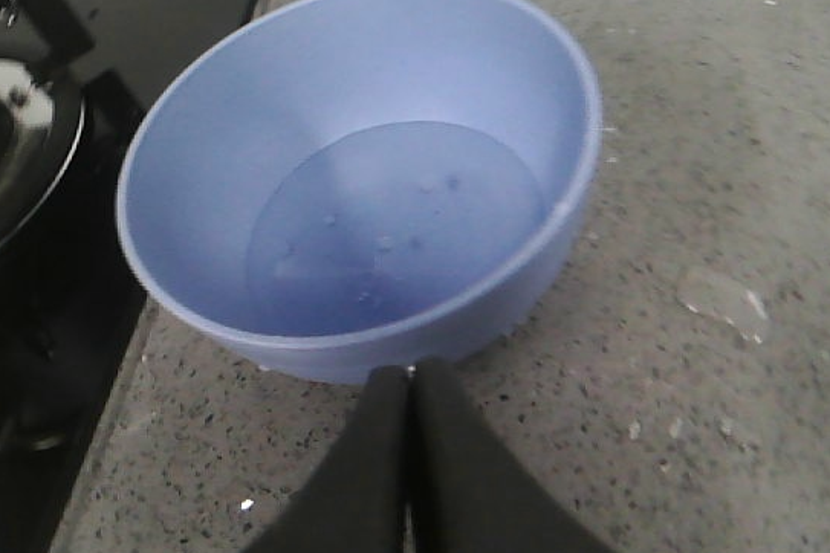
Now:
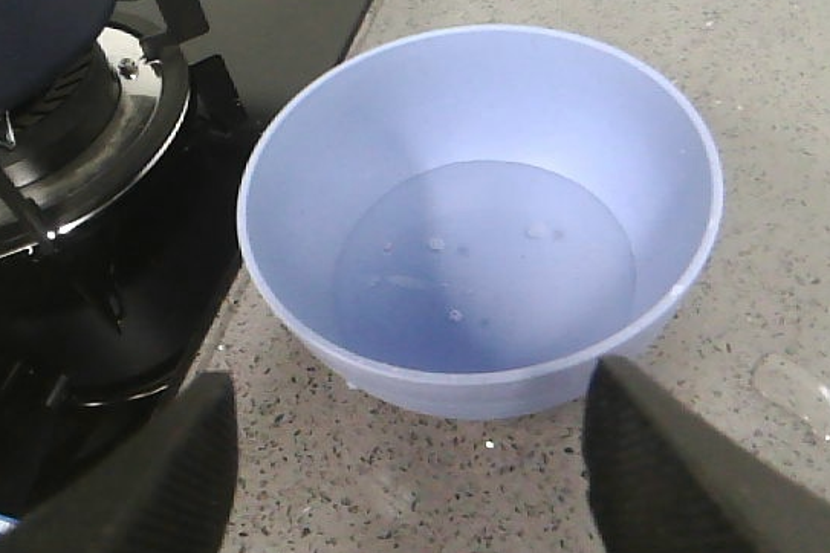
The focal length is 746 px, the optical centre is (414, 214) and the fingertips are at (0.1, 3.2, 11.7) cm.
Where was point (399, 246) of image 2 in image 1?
[308, 224]
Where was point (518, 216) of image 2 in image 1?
[422, 173]
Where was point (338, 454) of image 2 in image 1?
[273, 443]
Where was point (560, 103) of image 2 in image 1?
[444, 52]
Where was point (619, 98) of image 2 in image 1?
[495, 35]
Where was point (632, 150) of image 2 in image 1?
[519, 86]
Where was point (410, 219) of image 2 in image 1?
[317, 196]
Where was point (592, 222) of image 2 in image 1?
[494, 165]
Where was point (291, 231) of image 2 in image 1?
[190, 228]
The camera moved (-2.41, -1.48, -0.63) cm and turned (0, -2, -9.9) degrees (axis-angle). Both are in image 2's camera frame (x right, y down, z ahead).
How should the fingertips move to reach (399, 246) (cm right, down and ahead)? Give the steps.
Same point in image 1: (308, 224)
Lens distortion: small
Corrected for the turn = (308, 224) rotated by (0, 2, 9.9) degrees = (334, 208)
Parallax in x = 334 - 399 = -65 px
Pixels from centre = 334 - 414 = -80 px
Depth = (focal length * move right - pixels from centre * move ahead) / parallax = (746 * (-2.41) - (-80) * (-0.63)) / (-65) = (-1797.86 - 50.4) / (-65) = -1848.26 / (-65) = 28.4 cm
Right of the camera = (x - centre x) * depth / focal length = (399 - 414) * 28.4 / 746 = -0.6 cm
Down from the camera = (y - centre y) * depth / focal length = (246 - 214) * 28.4 / 746 = 1.2 cm
From the fingertips = (right, down, depth) - fingertips = (-0.6, 1.2, 28.4) - (0.1, 3.2, 11.7) = (-0.7, -2.0, 16.7) cm
Between the fingers? no
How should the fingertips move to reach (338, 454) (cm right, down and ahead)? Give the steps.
Same point in image 1: (273, 443)
Lens distortion: small
Corrected for the turn = (273, 443) rotated by (0, 2, 9.9) degrees = (263, 416)
Parallax in x = 263 - 338 = -75 px
Pixels from centre = 263 - 414 = -151 px
Depth = (focal length * move right - pixels from centre * move ahead) / parallax = (746 * (-2.41) - (-151) * (-0.63)) / (-75) = (-1797.86 - 95.13) / (-75) = -1892.99 / (-75) = 25.2 cm
Right of the camera = (x - centre x) * depth / focal length = (338 - 414) * 25.2 / 746 = -2.6 cm
Down from the camera = (y - centre y) * depth / focal length = (454 - 214) * 25.2 / 746 = 8.1 cm
From the fingertips = (right, down, depth) - fingertips = (-2.6, 8.1, 25.2) - (0.1, 3.2, 11.7) = (-2.7, 4.9, 13.5) cm
Between the fingers? no
